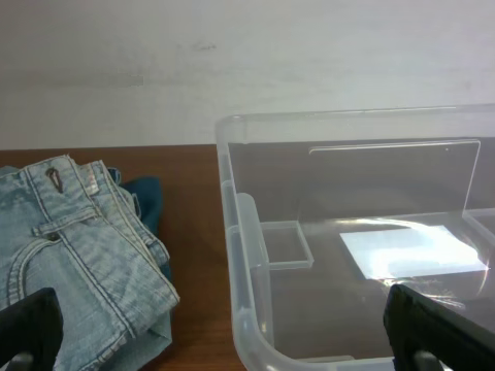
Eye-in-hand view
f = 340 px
Measured against the claw, the container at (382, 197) lies right.
Measured from the fingertips, the cloth at (26, 231) is 24 cm away.
In the gripper's forward direction, the gap from the tips to the container measures 30 cm.
